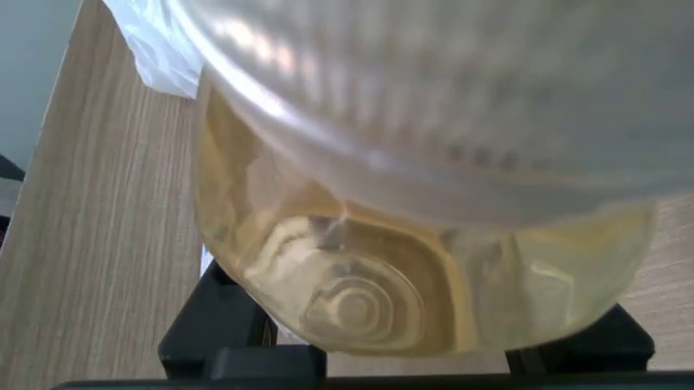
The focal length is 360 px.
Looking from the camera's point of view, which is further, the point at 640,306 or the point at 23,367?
the point at 640,306

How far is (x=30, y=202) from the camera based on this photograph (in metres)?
0.22

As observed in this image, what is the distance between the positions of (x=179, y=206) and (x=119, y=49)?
0.494ft

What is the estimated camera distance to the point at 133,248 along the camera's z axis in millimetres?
231

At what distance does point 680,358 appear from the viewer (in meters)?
0.29

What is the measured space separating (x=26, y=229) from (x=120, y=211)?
1.91 inches

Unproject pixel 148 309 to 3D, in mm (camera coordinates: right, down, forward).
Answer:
(-123, 72, 219)

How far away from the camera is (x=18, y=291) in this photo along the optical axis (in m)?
0.20

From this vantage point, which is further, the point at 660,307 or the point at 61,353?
the point at 660,307

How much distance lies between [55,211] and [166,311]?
0.305ft

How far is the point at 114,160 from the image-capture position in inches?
9.84

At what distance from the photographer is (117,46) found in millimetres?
292

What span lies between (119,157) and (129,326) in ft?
0.39

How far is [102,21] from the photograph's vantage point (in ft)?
0.97

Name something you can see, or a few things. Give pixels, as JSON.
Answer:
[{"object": "bottle", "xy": [435, 163]}]

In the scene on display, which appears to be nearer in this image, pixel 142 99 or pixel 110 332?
pixel 110 332

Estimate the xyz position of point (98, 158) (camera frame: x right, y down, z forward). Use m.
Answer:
(-0.172, -0.025, 0.245)

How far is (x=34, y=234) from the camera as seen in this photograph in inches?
8.27
